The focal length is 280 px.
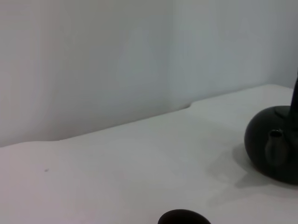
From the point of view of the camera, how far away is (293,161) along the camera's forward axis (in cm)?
35.2

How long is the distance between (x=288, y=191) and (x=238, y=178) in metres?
0.061

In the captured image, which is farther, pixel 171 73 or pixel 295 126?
pixel 171 73

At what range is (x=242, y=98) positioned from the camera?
75.1 cm

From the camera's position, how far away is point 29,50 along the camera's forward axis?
415 mm

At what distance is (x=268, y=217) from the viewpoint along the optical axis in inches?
12.64

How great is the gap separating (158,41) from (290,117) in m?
0.292

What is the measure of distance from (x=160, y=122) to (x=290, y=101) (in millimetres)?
398

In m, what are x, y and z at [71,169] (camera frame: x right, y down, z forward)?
(-0.102, 0.077, 0.390)

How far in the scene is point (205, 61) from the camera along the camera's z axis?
26.50 inches

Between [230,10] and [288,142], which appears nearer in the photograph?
[288,142]

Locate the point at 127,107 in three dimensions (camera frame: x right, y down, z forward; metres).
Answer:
(-0.037, -0.011, 0.570)

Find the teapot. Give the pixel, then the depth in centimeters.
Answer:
[274, 149], 33.9 centimeters

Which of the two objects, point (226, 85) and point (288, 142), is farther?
point (226, 85)

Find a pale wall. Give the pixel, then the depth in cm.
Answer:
(116, 61), 51.4 cm

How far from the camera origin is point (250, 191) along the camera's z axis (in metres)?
0.366

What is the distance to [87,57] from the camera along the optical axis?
1.560 feet

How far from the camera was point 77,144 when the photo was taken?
0.460 metres

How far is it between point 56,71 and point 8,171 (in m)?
0.165
